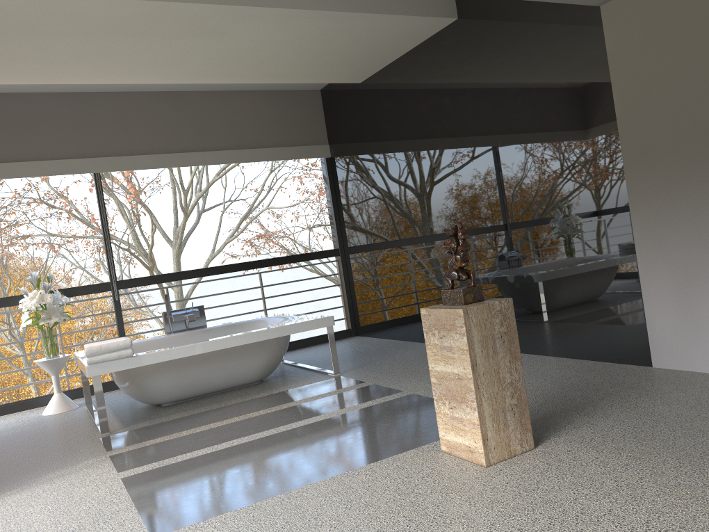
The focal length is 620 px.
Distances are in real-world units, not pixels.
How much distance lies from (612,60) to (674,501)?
2.77 meters

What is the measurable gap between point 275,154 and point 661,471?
18.2 ft

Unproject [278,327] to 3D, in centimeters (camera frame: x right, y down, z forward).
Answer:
(-62, 50, 500)

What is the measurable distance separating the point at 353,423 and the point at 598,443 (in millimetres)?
1437

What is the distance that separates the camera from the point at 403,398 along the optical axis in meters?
4.09

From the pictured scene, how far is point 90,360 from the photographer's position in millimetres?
4316

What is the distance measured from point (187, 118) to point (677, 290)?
5.05 metres

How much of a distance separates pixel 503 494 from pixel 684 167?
2286 mm

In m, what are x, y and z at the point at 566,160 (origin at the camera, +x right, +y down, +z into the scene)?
(1.48, -0.73, 4.29)

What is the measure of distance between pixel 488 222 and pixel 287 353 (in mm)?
2914

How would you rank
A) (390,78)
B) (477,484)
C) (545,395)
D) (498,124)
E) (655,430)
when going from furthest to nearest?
1. (390,78)
2. (498,124)
3. (545,395)
4. (655,430)
5. (477,484)

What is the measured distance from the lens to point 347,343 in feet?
23.0

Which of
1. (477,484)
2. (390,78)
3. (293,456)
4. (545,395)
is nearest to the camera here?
(477,484)

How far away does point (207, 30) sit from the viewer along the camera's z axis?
178 inches

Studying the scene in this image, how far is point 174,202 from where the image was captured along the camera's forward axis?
63.7 ft

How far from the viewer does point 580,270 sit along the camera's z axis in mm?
4327

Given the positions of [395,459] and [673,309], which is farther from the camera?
[673,309]

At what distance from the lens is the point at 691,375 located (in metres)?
3.62

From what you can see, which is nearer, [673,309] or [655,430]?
[655,430]

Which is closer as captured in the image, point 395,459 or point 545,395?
point 395,459

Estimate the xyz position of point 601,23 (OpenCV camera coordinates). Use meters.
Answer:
(1.57, -1.54, 3.89)

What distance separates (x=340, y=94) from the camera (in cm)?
696

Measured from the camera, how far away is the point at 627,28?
3.74 m
